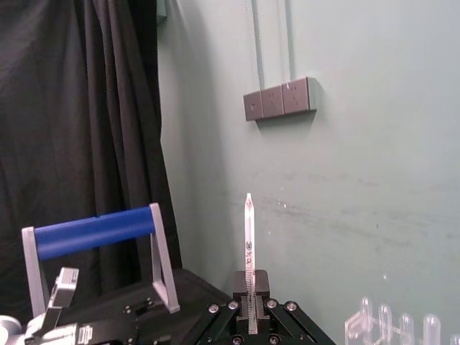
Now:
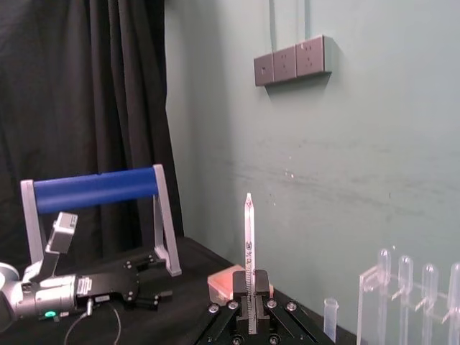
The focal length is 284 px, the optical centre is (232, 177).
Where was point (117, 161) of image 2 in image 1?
[114, 195]
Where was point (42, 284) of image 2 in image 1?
[44, 336]
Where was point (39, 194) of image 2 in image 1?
[40, 240]
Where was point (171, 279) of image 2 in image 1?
[170, 317]
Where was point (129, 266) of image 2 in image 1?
[128, 311]
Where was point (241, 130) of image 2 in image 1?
[235, 161]
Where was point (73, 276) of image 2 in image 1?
[74, 325]
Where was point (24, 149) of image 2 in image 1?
[23, 186]
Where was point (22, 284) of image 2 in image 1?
[25, 340]
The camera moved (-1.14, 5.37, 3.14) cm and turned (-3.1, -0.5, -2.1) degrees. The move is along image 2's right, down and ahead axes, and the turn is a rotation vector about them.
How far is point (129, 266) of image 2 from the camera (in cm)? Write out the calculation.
Match in image 1: (128, 311)
Lens distortion: small
Without the rotation = (128, 311) rotated by (3.1, 0.5, 2.1) degrees = (129, 289)
Parallax in y = 289 - 266 = 23 px
Pixels from centre = 289 - 177 = 112 px
Depth = (focal length * move down - pixels from centre * move ahead) / parallax = (284 * 5.37 - 112 * 3.14) / 23 = (1525.08 - 351.68) / 23 = 1173.4 / 23 = 51.0 cm
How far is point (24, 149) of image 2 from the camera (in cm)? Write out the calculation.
Match in image 1: (23, 186)
Lens distortion: small
Without the rotation = (23, 186) rotated by (3.1, 0.5, 2.1) degrees = (27, 163)
Parallax in y = 163 - 149 = 14 px
Pixels from centre = 163 - 177 = -14 px
Depth = (focal length * move down - pixels from centre * move ahead) / parallax = (284 * 5.37 - (-14) * 3.14) / 14 = (1525.08 - (-43.96)) / 14 = 1569.04 / 14 = 112.1 cm
